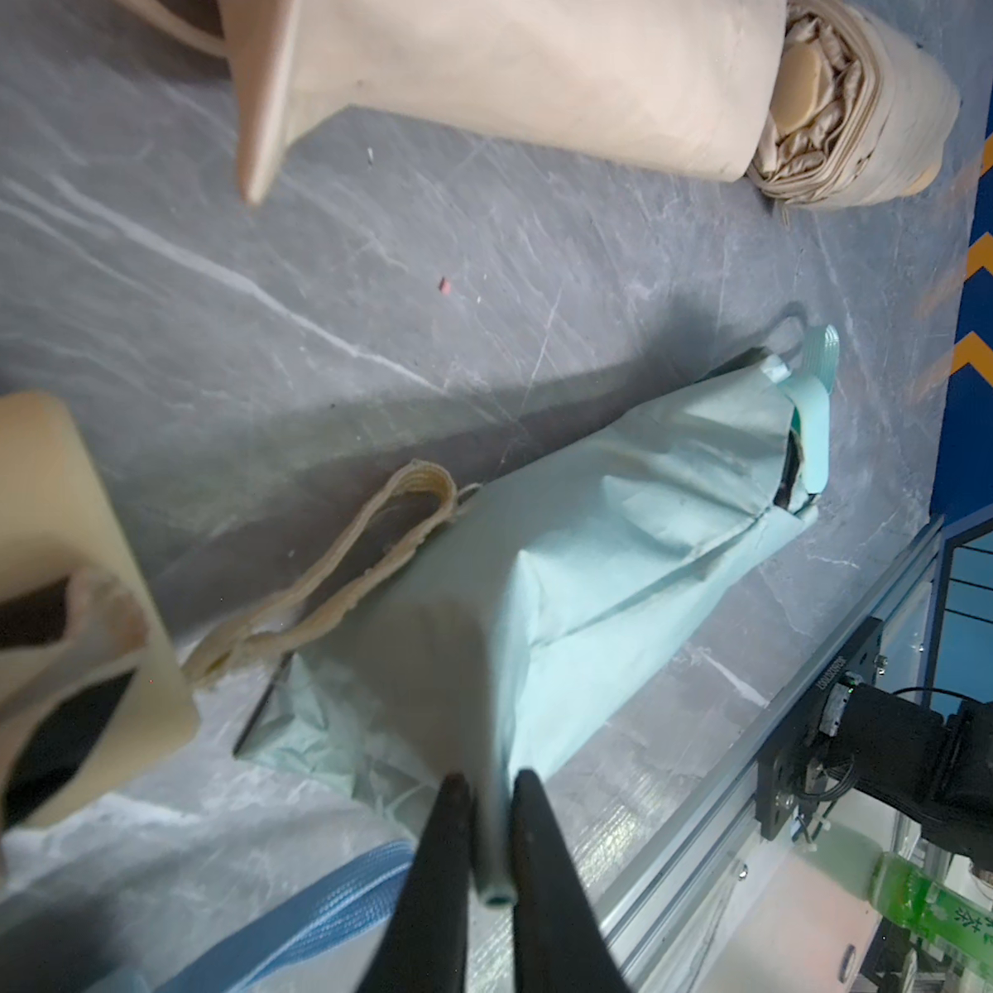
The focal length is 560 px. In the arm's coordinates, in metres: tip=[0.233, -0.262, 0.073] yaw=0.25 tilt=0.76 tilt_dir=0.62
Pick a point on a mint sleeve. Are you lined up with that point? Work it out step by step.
Mint sleeve: at (578, 585)
Going straight down, the gripper lands at: (439, 753)
Offset right in the picture ≈ 0.037 m
Offset up in the picture ≈ 0.023 m
Picture right, in the arm's axes = (cos(yaw), sin(yaw)) = (cos(0.25), sin(0.25)) = (0.969, 0.247)
Picture up, in the arm's axes = (-sin(yaw), cos(yaw)) = (-0.247, 0.969)
Move = offset right × picture right + offset up × picture up = 0.037 × (0.969, 0.247) + 0.023 × (-0.247, 0.969) = (0.030, 0.031) m
Target = tip + move = (0.233, -0.262) + (0.030, 0.031) = (0.263, -0.231) m
Length of the move = √(0.030² + 0.031²) = 0.043 m
Lined up (within 0.02 m)? 0.043 ≥ 0.02, so no
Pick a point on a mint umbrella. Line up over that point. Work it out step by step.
Mint umbrella: at (813, 412)
Going straight down, the gripper lands at: (439, 753)
Offset right in the picture ≈ 0.169 m
Offset up in the picture ≈ 0.051 m
Picture right, in the arm's axes = (cos(yaw), sin(yaw)) = (cos(0.25), sin(0.25)) = (0.969, 0.247)
Picture up, in the arm's axes = (-sin(yaw), cos(yaw)) = (-0.247, 0.969)
Move = offset right × picture right + offset up × picture up = 0.169 × (0.969, 0.247) + 0.051 × (-0.247, 0.969) = (0.151, 0.091) m
Target = tip + move = (0.233, -0.262) + (0.151, 0.091) = (0.384, -0.171) m
Length of the move = √(0.151² + 0.091²) = 0.176 m
Already lined up (within 0.02 m)? 0.176 ≥ 0.02, so no
